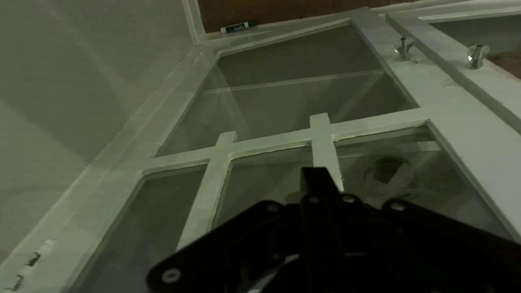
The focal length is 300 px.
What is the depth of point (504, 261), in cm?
9.1
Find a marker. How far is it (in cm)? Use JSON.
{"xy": [235, 27], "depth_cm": 98.3}
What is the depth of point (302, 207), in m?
0.123
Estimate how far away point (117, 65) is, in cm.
48.8
